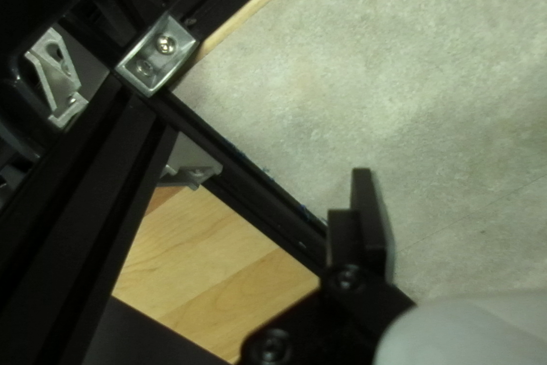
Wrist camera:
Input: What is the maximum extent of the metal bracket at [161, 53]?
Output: roughly 34 mm
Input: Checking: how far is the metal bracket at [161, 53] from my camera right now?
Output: roughly 231 mm
